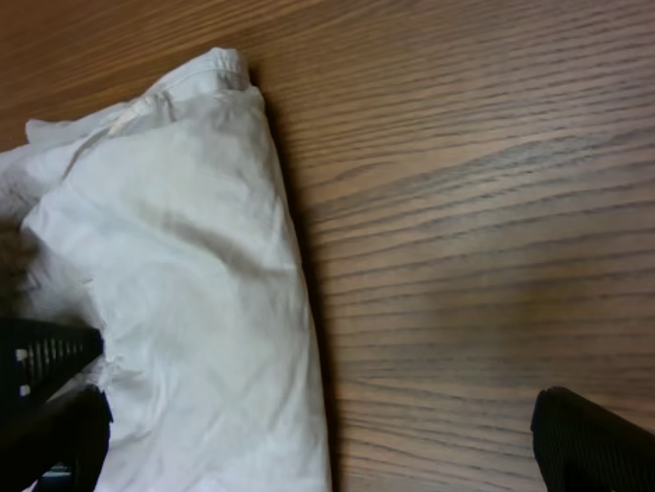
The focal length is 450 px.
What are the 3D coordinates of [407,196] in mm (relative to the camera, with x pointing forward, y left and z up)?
(243, -42, 27)

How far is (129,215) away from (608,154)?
0.848ft

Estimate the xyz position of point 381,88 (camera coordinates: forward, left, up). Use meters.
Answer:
(0.246, -0.029, 0.085)

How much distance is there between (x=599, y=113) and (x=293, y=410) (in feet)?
0.693

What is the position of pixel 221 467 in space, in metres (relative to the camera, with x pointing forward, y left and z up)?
(0.271, 0.064, -0.133)

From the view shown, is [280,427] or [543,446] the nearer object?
[543,446]

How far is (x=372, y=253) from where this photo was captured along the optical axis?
0.827ft

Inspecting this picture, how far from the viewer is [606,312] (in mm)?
209

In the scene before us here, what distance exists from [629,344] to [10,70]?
0.472 meters

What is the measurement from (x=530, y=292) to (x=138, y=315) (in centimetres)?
22.8

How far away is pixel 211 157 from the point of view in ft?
0.824

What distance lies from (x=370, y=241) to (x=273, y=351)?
81 millimetres

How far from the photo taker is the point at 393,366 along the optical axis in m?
0.250

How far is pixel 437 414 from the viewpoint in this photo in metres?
0.242

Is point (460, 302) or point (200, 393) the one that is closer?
point (460, 302)

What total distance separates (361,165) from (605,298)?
13.6cm

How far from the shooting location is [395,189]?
0.806 ft

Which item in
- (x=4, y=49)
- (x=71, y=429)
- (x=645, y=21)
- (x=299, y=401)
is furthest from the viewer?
(x=4, y=49)

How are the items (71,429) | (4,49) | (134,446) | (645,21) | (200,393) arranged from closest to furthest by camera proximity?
(71,429) → (645,21) → (200,393) → (134,446) → (4,49)

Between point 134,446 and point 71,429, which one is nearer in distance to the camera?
point 71,429

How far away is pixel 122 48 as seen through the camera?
0.318 meters

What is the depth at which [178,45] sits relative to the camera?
299mm

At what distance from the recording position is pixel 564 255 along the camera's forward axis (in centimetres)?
21.5
